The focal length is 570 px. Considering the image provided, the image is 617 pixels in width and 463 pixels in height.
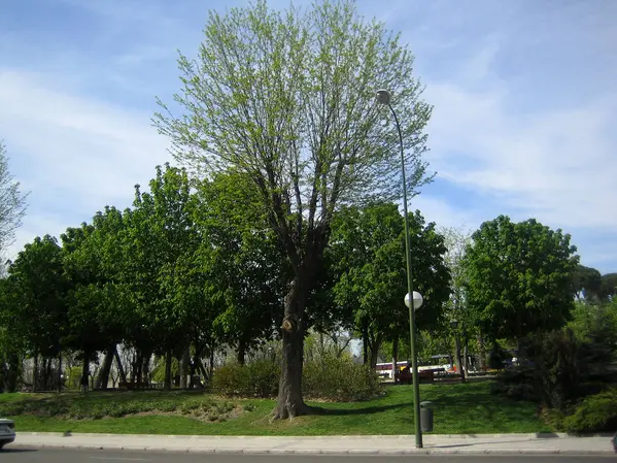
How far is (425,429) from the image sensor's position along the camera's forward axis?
16894 millimetres

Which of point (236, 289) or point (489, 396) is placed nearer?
point (489, 396)

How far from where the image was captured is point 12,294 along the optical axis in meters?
35.4

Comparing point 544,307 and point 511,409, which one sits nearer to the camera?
point 511,409

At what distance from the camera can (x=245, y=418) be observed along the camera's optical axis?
23420 millimetres

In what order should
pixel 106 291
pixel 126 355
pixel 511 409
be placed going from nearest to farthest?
pixel 511 409, pixel 106 291, pixel 126 355

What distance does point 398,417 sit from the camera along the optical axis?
2050 cm

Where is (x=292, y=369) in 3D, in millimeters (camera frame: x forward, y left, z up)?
(21781, 625, -5228)

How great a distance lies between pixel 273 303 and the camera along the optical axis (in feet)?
123

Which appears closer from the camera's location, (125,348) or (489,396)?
(489,396)

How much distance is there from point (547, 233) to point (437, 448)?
28.0 m

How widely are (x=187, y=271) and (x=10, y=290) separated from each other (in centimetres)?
1097

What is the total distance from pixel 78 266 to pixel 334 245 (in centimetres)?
1725

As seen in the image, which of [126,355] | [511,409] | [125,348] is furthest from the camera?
[126,355]

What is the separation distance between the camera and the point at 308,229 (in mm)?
22359

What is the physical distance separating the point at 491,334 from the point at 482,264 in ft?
17.2

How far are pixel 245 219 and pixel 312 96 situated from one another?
17.7 feet

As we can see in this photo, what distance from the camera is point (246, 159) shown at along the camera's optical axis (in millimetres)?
21529

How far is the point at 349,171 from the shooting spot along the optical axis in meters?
21.7

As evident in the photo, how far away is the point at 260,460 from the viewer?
14757mm

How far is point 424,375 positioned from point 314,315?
7.93 metres

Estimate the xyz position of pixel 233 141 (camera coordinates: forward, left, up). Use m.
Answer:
(21.20, 2.77, 3.31)

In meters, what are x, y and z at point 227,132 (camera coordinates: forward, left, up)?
(21.33, 3.02, 3.67)
